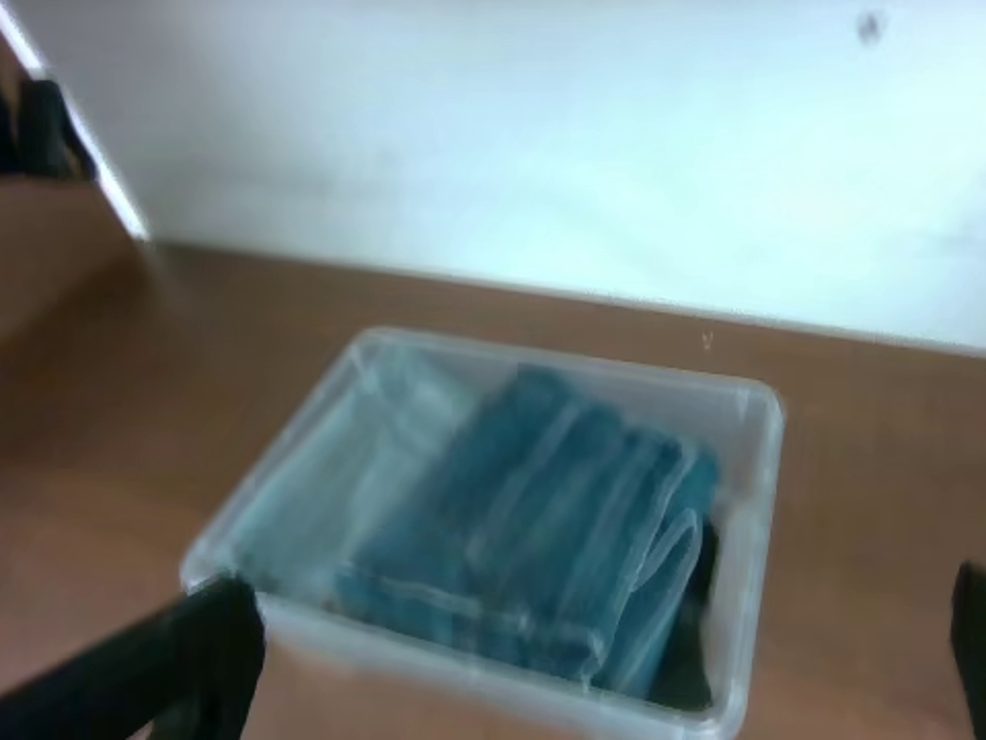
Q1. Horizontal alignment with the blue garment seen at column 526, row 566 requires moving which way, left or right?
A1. Confirmed: left.

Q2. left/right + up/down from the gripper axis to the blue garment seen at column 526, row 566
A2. It's 1 inch to the left and 10 inches down in the gripper's frame.

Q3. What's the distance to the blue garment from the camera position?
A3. Close to 18 inches.

